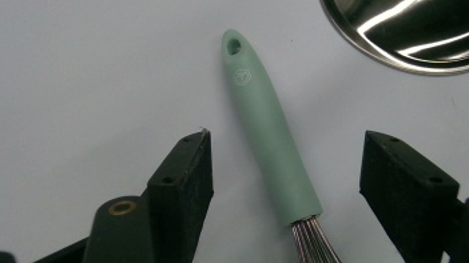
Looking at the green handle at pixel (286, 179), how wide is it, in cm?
2.1 centimeters
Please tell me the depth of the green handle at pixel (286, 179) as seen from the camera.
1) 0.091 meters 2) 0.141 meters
2
